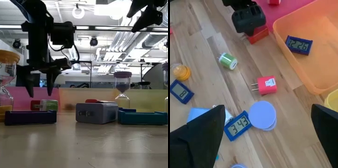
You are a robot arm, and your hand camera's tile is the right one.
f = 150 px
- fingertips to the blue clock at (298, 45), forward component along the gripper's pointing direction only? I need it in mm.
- 281 mm forward.
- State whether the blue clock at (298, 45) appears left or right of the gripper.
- That's right.
